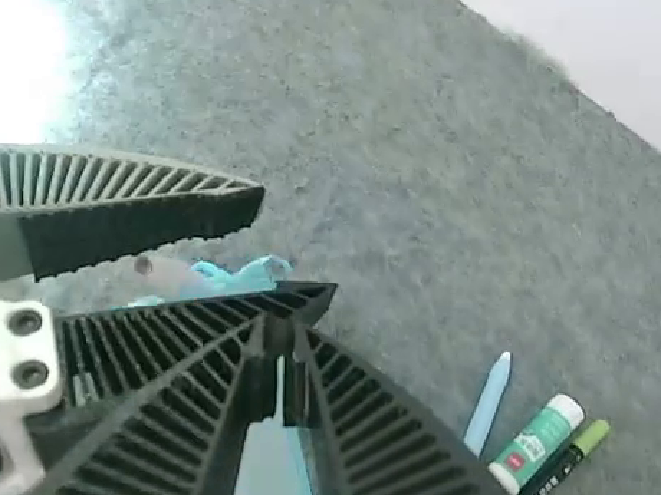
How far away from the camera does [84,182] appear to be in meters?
0.149

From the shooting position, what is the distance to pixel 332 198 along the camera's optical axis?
42.0cm

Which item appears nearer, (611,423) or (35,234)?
(35,234)

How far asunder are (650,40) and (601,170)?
0.307 ft

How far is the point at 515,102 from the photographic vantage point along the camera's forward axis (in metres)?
0.487

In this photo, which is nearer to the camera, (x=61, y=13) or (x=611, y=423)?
(x=611, y=423)

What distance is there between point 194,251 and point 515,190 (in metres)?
0.222

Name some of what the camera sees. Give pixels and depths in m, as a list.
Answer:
- glue stick (536, 445): 0.356 m
- marker (571, 454): 0.365 m
- pen (486, 403): 0.373 m

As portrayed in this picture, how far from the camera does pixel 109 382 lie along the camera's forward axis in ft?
0.409

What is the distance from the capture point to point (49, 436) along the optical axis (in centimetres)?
11.3

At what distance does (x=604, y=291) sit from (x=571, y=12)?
0.208 m

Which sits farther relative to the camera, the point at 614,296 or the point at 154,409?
the point at 614,296

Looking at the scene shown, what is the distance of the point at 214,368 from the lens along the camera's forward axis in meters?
0.117

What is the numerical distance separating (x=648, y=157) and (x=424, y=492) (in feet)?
1.533

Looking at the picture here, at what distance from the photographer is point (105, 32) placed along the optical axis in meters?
0.446

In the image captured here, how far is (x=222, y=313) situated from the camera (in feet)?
0.479

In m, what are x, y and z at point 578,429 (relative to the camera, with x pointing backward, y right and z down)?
(-0.380, 0.144, 0.106)

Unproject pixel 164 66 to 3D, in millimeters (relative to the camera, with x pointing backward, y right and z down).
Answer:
(-443, -114, -124)
